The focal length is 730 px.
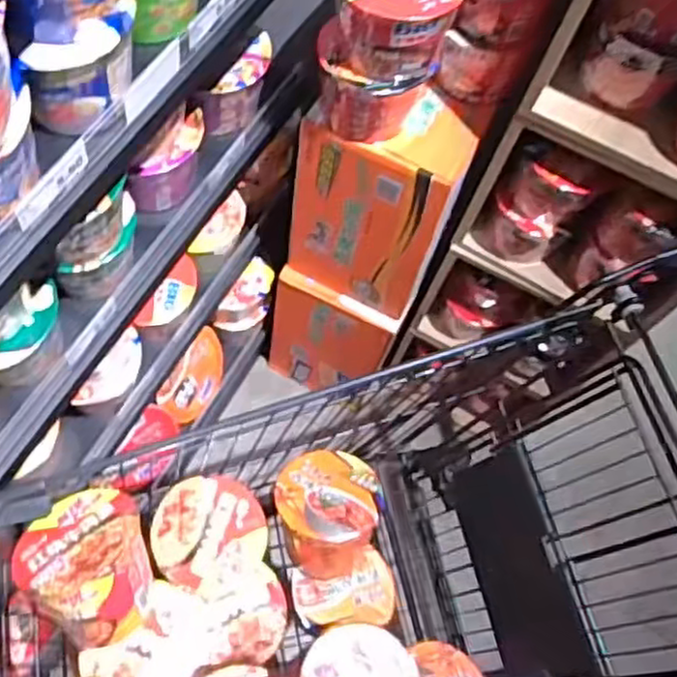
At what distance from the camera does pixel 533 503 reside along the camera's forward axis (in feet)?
3.083

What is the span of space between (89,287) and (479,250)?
57.5 cm

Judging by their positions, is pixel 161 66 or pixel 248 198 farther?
pixel 248 198

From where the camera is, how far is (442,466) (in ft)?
3.561

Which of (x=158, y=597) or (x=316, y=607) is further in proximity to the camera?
(x=316, y=607)

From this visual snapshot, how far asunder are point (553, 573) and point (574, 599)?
3.4cm

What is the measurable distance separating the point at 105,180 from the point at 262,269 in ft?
2.157

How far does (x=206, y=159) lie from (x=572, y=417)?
0.565m

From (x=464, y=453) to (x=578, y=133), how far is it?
45.3cm

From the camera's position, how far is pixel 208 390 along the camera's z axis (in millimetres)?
1459

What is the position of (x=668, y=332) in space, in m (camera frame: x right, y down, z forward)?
(0.810, -0.023, 1.881)

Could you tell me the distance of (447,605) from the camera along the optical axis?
1.084m

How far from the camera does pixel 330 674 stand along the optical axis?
85.0 cm

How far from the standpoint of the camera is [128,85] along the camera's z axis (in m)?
0.653

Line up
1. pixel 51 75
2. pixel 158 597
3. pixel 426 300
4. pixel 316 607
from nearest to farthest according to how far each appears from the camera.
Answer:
pixel 51 75
pixel 158 597
pixel 316 607
pixel 426 300

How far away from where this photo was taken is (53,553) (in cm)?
75.3

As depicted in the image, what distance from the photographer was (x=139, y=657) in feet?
2.630

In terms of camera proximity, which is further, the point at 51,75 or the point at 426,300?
the point at 426,300

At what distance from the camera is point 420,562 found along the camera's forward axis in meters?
1.148

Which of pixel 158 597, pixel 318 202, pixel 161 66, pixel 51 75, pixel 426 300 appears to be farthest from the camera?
pixel 426 300

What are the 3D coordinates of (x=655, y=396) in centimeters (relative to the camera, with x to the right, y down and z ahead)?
(32.0, 5.5, 78.3)

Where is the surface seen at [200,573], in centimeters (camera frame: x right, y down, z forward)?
(-15.9, 26.5, 84.9)

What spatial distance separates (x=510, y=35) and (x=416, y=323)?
0.633 meters
